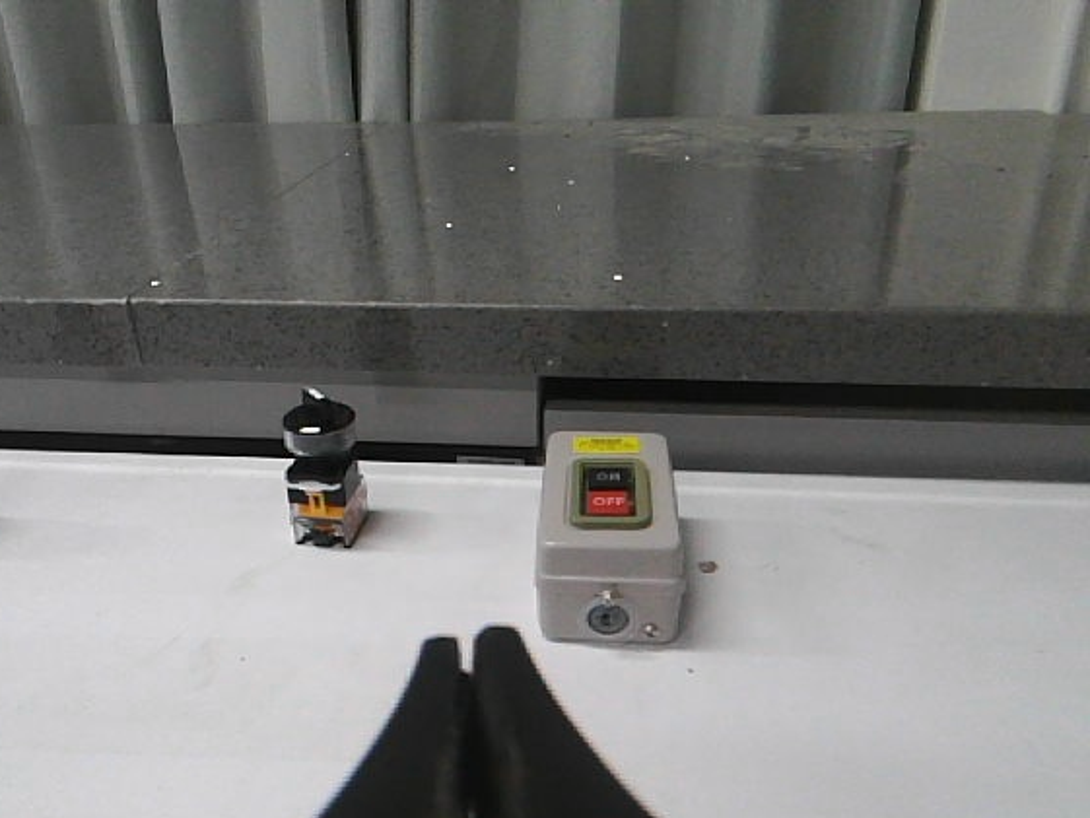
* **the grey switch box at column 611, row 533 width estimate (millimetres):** 57
